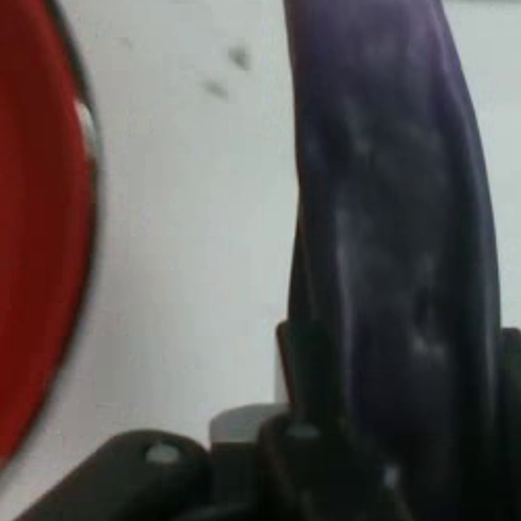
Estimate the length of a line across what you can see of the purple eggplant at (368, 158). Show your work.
Actual size ~ 2.4 cm
Endpoints: (297, 165), (481, 149)
Apparent size = sqrt((481 - 297)**2 + (165 - 149)**2) = 185 px
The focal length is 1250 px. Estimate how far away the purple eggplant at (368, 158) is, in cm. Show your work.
Depth = focal length * actual size / apparent size = 1250 * 2.4 / 185 = 16.2 cm
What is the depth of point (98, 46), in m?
0.364
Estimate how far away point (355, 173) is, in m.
0.163
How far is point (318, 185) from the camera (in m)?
0.165
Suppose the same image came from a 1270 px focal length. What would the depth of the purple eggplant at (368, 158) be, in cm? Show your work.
Depth = focal length * actual size / apparent size = 1270 * 2.4 / 185 = 16.5 cm
